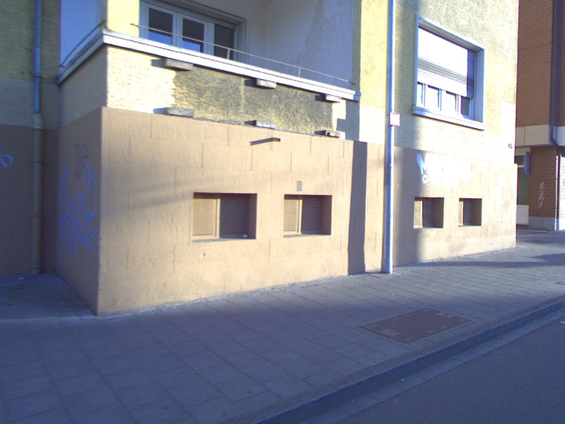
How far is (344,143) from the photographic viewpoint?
269 inches

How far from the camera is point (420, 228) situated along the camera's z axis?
818 centimetres

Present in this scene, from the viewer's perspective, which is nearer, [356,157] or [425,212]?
[356,157]

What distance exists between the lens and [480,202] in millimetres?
9760

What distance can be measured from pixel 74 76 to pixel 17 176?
1.66 metres

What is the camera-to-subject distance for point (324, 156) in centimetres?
659

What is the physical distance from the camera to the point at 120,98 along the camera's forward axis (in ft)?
15.6

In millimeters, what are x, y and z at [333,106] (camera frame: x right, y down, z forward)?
(814, -1617, 6723)

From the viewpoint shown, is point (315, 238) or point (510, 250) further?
point (510, 250)

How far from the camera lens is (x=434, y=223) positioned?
883 cm

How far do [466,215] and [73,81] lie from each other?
819cm

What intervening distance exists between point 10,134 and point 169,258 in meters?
3.21

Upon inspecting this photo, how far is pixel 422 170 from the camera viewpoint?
8.16m

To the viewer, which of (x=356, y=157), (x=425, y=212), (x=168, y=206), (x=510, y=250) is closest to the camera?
(x=168, y=206)

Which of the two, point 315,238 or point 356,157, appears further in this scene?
point 356,157

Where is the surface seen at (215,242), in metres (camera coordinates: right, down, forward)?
(-0.84, 0.37, 5.51)

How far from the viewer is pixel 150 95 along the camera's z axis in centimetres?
495

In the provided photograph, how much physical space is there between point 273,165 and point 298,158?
19.4 inches

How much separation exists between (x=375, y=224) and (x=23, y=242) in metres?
5.49

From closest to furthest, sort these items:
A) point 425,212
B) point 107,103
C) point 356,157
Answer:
point 107,103
point 356,157
point 425,212

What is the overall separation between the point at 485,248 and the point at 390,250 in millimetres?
3865

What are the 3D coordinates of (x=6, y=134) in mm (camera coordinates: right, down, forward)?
(-3933, -1069, 6235)

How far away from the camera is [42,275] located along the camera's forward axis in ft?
20.7
